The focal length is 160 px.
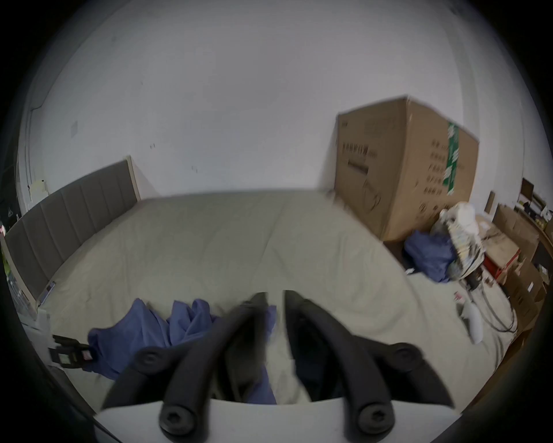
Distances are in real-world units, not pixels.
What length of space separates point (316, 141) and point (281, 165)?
26.6cm

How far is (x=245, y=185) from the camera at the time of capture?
3.402ft

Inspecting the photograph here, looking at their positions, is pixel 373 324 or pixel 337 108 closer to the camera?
pixel 373 324

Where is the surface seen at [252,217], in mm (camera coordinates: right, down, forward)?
(-100, -18, 674)

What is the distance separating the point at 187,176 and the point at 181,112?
447 mm

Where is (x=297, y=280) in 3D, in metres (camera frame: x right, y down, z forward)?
(0.051, 0.141, 0.379)

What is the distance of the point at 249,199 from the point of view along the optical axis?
2.832 ft

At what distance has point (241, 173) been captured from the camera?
3.283 ft

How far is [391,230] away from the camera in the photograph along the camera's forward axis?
48.2 cm

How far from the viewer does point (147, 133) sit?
0.821m

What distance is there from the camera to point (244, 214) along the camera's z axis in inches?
27.76

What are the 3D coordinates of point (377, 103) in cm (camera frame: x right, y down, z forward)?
(37.0, -43.3, 42.3)

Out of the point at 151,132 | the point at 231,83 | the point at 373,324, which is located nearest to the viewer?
the point at 373,324

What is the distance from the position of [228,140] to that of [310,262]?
86.0 cm

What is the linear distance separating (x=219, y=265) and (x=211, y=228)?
0.223 m

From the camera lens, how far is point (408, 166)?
37.0cm

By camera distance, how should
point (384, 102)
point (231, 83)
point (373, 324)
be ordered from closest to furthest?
point (373, 324), point (384, 102), point (231, 83)

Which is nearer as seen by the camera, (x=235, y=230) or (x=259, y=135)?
(x=235, y=230)

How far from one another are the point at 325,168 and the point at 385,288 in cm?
83.2

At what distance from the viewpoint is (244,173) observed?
100.1cm

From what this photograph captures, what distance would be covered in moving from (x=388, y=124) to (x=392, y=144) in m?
0.075

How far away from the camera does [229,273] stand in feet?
1.315
